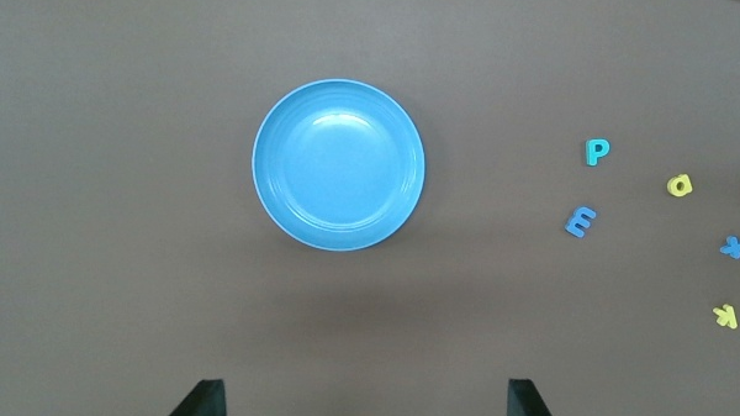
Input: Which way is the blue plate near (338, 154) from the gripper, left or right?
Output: Left
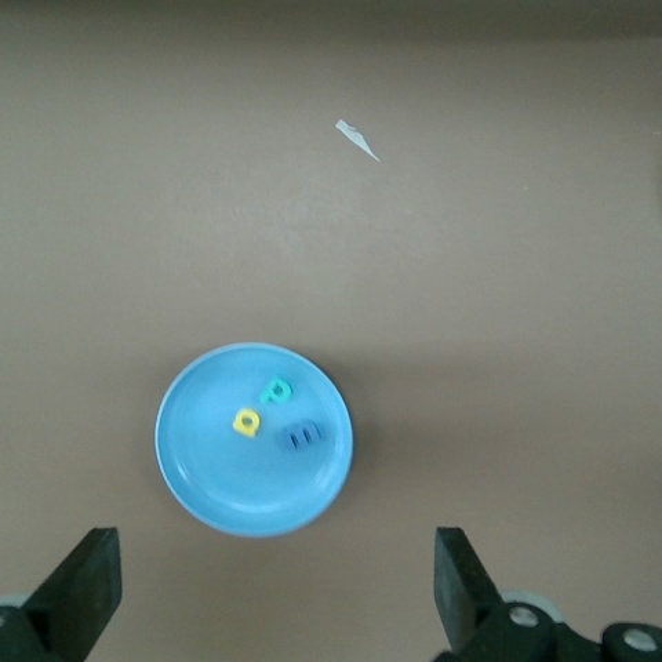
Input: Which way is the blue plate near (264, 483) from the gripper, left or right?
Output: Left
